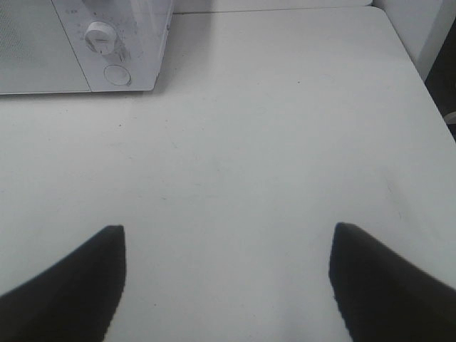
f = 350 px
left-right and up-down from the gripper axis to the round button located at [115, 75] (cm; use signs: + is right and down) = -14.9, -0.1
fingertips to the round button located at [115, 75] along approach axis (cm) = 41.1
